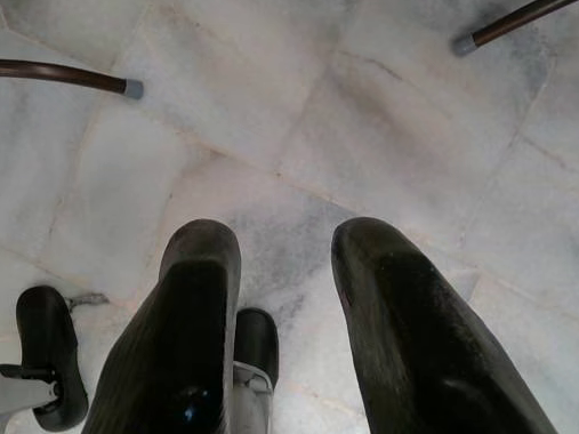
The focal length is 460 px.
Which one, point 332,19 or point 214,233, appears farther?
point 332,19

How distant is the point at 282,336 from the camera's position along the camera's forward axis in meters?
0.63

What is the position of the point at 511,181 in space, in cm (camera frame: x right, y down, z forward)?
(30.7, -5.0, 65.3)

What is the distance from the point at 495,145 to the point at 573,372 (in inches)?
12.80

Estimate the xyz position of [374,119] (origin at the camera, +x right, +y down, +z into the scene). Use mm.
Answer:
(119, -137, 653)

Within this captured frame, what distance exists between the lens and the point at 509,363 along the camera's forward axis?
0.06m

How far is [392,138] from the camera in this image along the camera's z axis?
0.65 meters

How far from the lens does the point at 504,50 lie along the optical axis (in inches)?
26.05

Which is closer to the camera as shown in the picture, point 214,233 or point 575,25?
point 214,233

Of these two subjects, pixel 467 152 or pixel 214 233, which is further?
pixel 467 152

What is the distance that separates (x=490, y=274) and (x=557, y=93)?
0.893ft

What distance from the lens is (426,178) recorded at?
2.134ft

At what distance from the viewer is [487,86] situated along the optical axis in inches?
25.94

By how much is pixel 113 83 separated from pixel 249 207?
0.25 meters

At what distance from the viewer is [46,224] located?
0.64 m

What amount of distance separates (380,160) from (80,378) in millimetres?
514

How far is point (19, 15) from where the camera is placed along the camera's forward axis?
0.66 m

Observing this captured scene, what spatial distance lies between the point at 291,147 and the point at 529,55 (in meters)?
0.36

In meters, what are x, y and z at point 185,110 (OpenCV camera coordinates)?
(-0.148, -0.153, 0.650)

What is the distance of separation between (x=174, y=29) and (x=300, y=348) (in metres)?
0.49

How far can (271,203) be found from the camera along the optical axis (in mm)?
643
